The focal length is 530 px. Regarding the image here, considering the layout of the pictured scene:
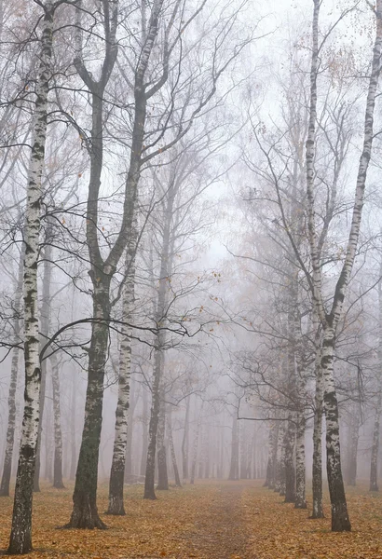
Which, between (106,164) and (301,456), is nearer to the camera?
(106,164)

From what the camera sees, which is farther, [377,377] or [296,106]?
[377,377]

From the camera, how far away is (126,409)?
1355 cm

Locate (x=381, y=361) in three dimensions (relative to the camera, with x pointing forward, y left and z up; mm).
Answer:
(28484, -10237, -4430)

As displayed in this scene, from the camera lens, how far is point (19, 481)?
23.0ft

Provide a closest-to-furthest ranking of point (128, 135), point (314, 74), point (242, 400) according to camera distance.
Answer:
1. point (314, 74)
2. point (128, 135)
3. point (242, 400)

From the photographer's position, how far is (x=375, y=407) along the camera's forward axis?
84.2 ft

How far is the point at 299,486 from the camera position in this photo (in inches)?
619

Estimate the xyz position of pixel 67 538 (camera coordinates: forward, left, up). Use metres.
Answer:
(8.70, 2.03, -4.26)

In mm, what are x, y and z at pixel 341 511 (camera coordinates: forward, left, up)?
(10336, -2934, -4532)

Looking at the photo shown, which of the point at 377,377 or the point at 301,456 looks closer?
the point at 301,456

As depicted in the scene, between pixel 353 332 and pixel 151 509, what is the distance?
965 cm

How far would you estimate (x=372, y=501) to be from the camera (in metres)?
19.1

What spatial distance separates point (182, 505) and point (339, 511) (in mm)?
7695

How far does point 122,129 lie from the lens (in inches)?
553

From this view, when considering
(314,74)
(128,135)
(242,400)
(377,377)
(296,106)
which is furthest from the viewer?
(242,400)

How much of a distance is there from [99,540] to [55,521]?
2.87m

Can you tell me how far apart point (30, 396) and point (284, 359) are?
1522 centimetres

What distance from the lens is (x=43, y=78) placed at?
7.89 m

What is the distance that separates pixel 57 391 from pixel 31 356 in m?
15.9

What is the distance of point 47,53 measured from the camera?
7.88 metres

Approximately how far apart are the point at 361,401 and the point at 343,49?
29.5ft

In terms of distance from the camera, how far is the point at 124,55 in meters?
14.6
